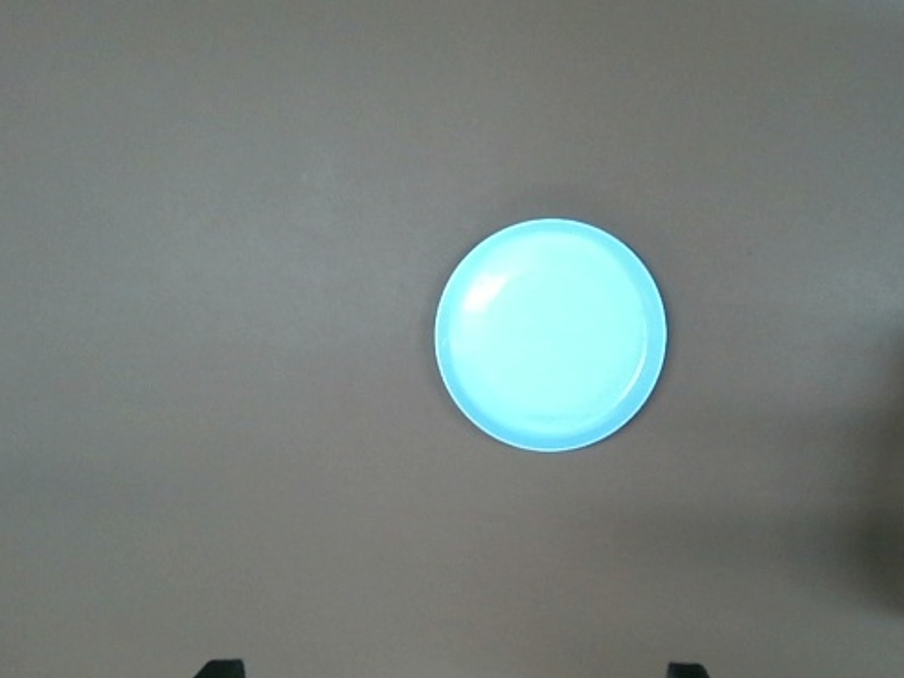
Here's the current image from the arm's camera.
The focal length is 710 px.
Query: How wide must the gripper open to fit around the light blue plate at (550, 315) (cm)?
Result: Something like 18.5 cm.
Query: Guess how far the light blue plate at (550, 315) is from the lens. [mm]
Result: 580 mm, roughly.
